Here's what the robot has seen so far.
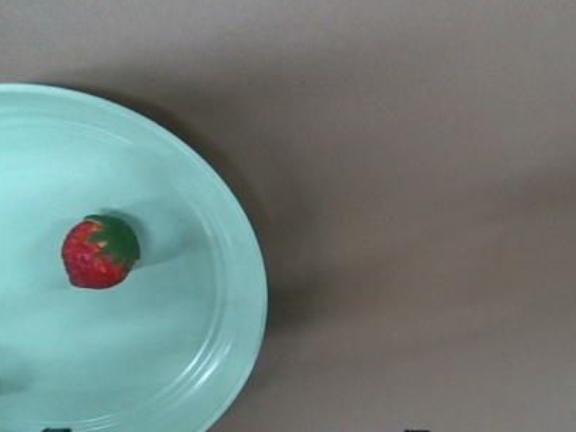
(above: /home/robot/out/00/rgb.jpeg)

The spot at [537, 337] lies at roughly 33 cm from the camera.
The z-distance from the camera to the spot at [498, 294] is 31 cm.
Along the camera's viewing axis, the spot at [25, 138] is 23 cm out.
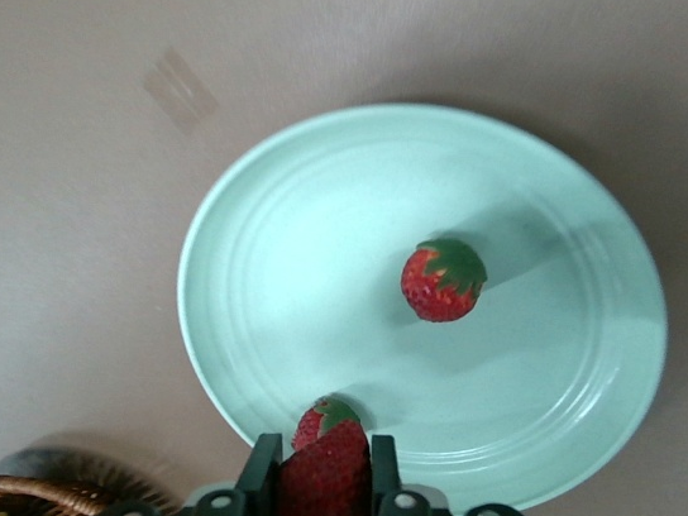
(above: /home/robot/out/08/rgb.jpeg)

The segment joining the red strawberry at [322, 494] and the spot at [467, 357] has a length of 11 cm.
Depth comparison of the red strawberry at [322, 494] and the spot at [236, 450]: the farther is the spot at [236, 450].
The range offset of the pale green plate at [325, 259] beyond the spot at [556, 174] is 5 cm.
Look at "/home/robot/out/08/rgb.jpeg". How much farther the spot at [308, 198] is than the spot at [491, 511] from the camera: 10 cm.
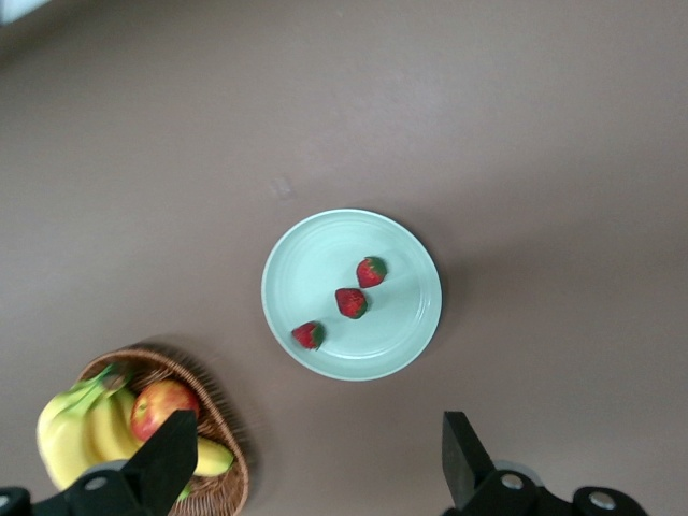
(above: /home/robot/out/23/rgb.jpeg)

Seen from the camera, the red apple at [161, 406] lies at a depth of 48 cm.
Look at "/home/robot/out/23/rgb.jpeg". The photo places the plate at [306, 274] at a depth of 48 cm.
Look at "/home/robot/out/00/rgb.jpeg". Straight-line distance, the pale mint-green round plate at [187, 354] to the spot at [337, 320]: 8 cm.
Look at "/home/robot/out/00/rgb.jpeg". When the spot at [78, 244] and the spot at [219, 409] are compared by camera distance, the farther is the spot at [219, 409].
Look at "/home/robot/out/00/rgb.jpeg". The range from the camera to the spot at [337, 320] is 30 cm.
